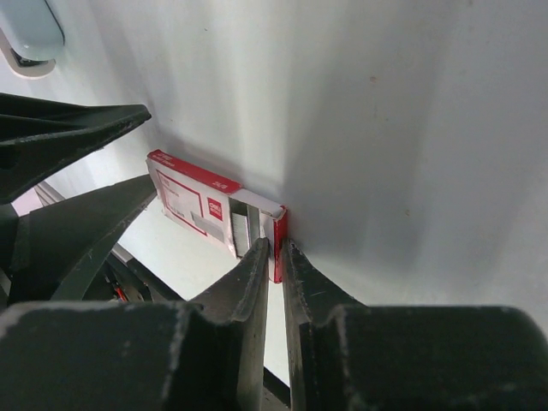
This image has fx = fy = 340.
Seen from the camera, pixel (460,294) lies at a depth of 10.2 cm.
From the lens, pixel (229,175) is about 15.9 cm away.
Pixel (151,297) lies at roughly 33.9 cm from the camera.
